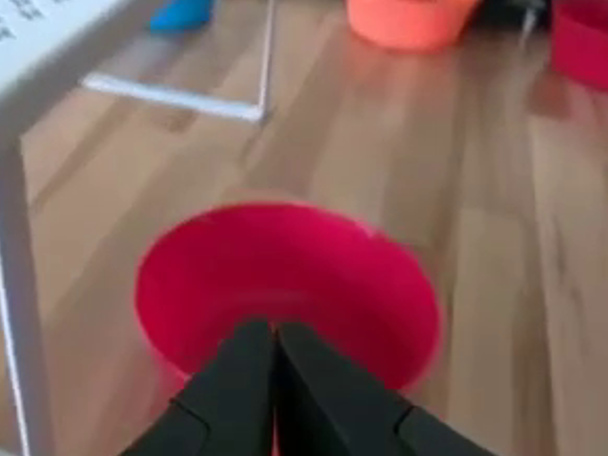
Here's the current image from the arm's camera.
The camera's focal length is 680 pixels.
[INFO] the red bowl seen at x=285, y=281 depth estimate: 323 millimeters
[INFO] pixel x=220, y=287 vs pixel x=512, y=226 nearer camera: Pixel x=220, y=287
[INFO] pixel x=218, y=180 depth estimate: 406 millimeters
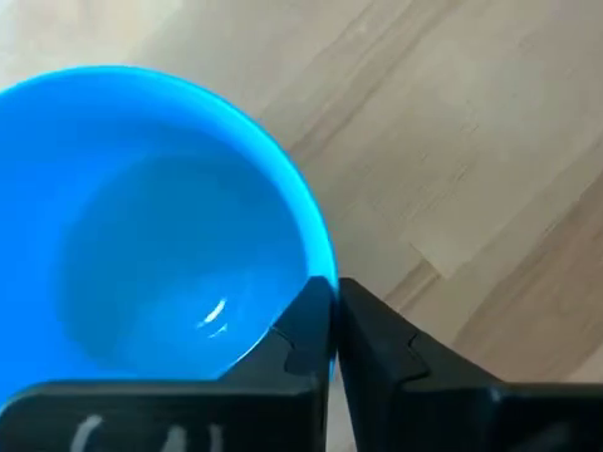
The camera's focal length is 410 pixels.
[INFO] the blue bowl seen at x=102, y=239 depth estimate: 143 millimeters
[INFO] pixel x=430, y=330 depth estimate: 150 millimeters
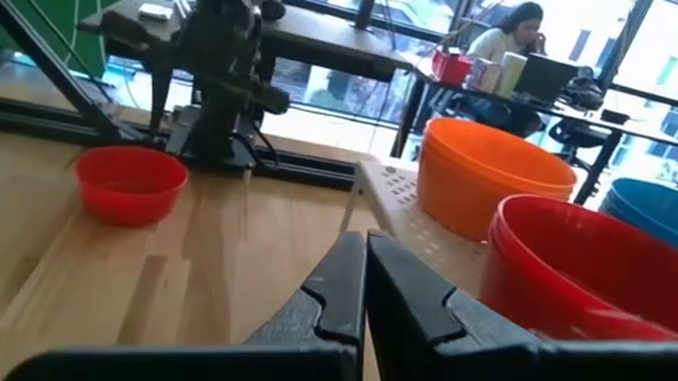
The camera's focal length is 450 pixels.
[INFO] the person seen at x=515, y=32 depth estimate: 2642 millimeters
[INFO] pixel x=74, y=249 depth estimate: 431 millimeters
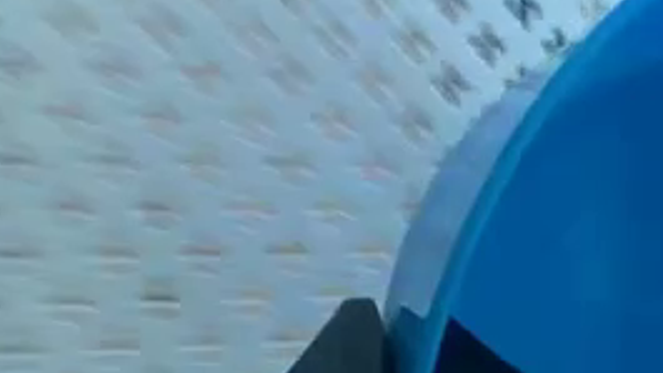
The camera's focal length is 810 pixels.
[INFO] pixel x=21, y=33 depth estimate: 133 millimeters
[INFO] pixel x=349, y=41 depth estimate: 148 millimeters
